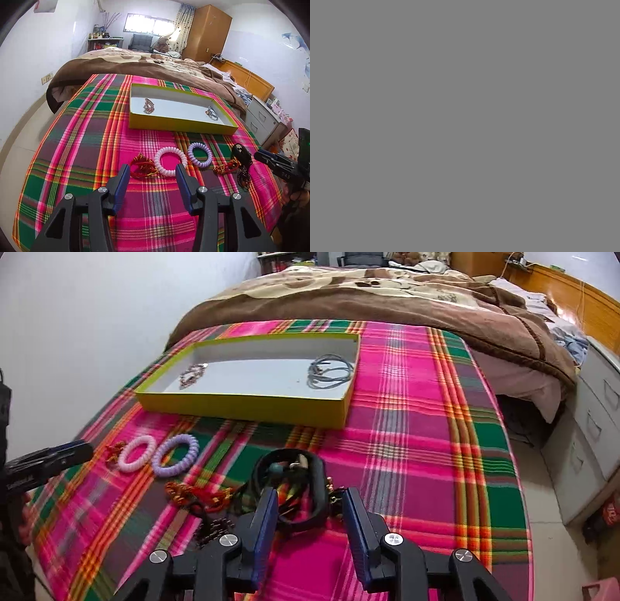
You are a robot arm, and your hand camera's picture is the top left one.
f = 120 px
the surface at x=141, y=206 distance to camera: 12.4 cm
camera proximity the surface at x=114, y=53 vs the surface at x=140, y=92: the surface at x=140, y=92
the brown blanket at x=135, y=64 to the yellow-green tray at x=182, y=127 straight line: 74.0 cm
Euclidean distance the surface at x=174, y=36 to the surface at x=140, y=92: 288.7 cm
